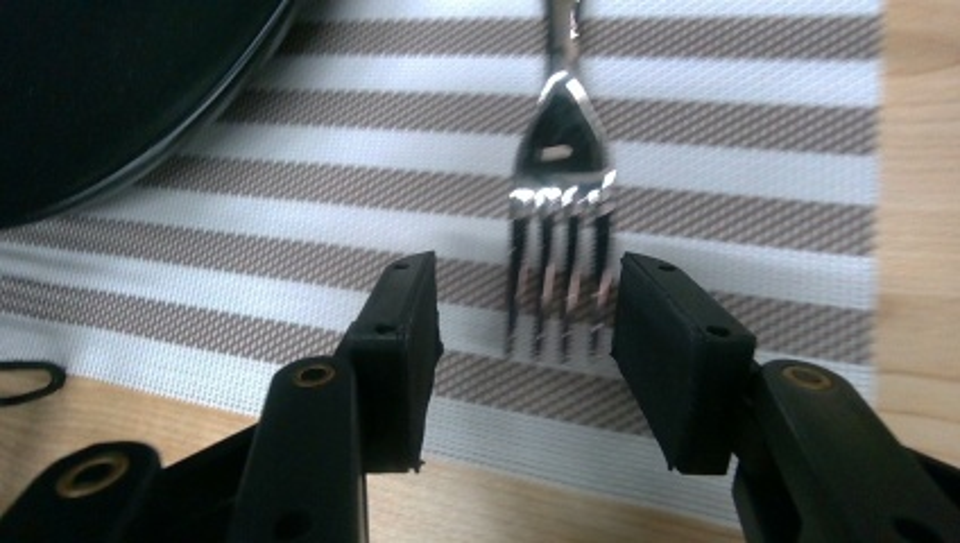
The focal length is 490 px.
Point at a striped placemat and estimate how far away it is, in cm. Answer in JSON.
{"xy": [175, 288], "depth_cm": 14.5}
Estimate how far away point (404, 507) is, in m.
0.118
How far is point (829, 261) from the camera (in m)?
0.105
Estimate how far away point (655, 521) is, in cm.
10.4
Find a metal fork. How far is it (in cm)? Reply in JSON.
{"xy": [564, 173], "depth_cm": 12.1}
